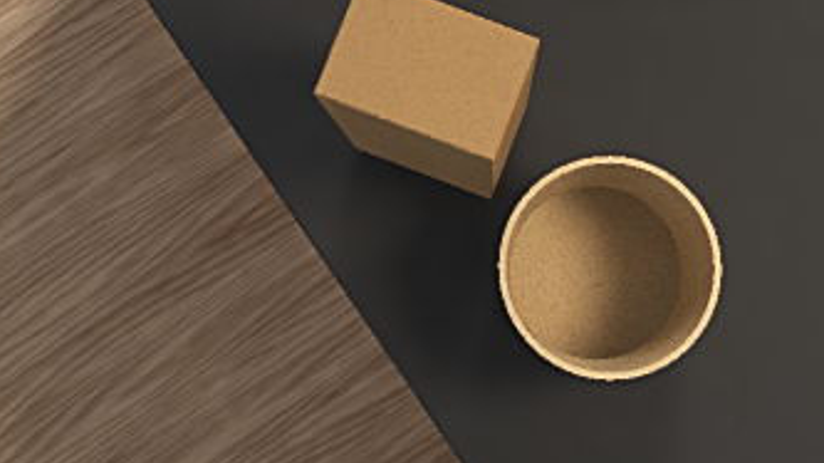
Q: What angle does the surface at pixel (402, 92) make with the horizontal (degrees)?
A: 0 degrees.
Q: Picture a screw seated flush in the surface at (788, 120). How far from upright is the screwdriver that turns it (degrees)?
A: 0 degrees.
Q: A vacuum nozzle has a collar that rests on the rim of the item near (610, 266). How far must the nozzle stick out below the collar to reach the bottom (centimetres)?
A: 9 centimeters.
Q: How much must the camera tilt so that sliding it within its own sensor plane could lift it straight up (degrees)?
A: 86 degrees.
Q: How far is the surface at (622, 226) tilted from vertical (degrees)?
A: 90 degrees.
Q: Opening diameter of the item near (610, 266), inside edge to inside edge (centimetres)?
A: 10 centimeters.
